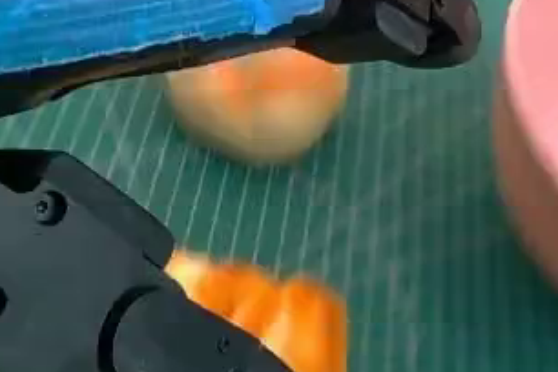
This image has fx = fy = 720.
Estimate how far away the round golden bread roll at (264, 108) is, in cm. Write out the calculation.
Real span: about 7.2 cm
Edges: (183, 127), (347, 90)
Span in the image = sqrt((347 - 183)^2 + (127 - 90)^2) = 168 px
Distance from the camera = focal length * real span / span in the image = 720 * 7.2 / 168 = 30.9 cm
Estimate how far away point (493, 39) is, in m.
0.39
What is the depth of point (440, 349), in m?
0.28
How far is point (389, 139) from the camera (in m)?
0.33
